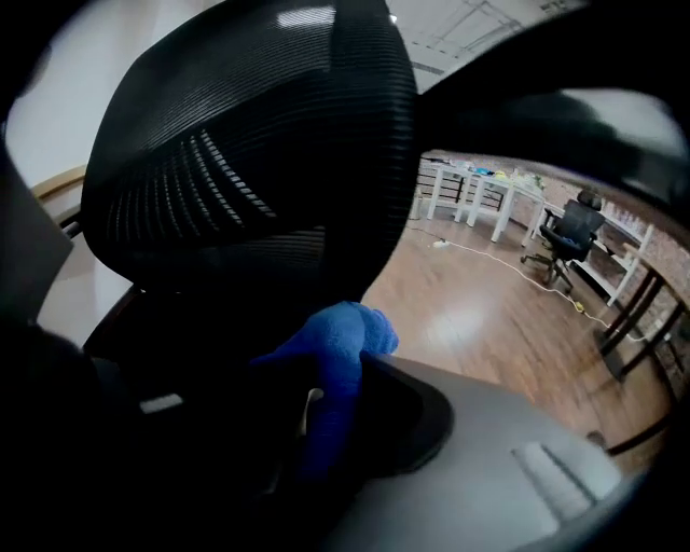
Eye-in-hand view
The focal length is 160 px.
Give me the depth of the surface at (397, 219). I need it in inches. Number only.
3.9
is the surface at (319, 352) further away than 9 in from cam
No.
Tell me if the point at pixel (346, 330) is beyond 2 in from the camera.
Yes.
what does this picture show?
a close-up fisheye view of a black mesh chair with something blue and fabric-like below it, in a room with a wooden floor and white tables.
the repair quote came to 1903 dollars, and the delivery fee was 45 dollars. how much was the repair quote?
1903 dollars
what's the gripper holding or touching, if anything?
a soft blue item, looks like cloth
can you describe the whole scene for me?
a black mesh chair back fills much of the upper left, with a soft blue item just below it and grey and black gripper parts around the edges. behind it is a room with a shiny wood floor, white tables along the far side and another black office chair on the right. a white cable runs across the floor near a brick wall.
